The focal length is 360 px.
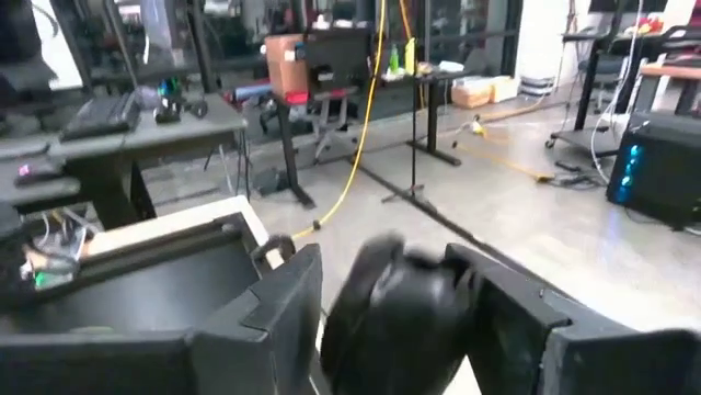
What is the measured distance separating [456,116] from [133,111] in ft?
12.42

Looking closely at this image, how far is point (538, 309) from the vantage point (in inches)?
2.55

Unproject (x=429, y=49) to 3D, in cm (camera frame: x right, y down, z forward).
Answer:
(88.8, -179.6, 432.4)

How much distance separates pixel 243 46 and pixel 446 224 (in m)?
2.56

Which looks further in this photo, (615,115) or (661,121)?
(615,115)

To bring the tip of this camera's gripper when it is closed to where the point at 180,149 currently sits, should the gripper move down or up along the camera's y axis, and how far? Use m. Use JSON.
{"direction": "up", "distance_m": 0.142}

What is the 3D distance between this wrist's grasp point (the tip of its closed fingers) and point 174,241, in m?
0.69

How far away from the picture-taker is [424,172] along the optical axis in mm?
2959

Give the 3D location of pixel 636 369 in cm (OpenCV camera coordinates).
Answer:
(3.3, 2.0, 4.2)

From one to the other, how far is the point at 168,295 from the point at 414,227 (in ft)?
5.88

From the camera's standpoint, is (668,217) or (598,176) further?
(598,176)

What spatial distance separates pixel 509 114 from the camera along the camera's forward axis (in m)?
4.20

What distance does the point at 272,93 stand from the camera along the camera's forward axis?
240.6 centimetres

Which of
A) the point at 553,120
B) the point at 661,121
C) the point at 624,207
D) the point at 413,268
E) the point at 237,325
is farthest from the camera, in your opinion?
the point at 553,120

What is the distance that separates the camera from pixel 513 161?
9.917 feet

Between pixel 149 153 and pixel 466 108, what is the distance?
4.24m

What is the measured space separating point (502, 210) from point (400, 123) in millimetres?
2109

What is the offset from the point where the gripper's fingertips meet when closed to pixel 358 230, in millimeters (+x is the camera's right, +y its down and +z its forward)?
(-1, 194, 2131)

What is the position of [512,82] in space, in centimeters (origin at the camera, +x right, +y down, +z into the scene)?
(207.3, -152.8, 473.0)

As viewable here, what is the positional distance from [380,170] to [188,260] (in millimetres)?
2463

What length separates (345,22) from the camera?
2182 mm

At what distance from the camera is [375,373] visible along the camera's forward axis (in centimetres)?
8.5

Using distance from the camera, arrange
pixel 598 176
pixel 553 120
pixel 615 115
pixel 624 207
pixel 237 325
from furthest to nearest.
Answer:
pixel 553 120 > pixel 615 115 > pixel 598 176 > pixel 624 207 > pixel 237 325

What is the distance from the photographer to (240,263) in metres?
0.63

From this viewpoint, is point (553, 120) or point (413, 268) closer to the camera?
point (413, 268)

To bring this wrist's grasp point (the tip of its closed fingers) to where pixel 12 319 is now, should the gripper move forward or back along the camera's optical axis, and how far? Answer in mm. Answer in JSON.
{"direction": "forward", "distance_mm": 427}

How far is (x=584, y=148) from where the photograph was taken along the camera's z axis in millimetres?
2875
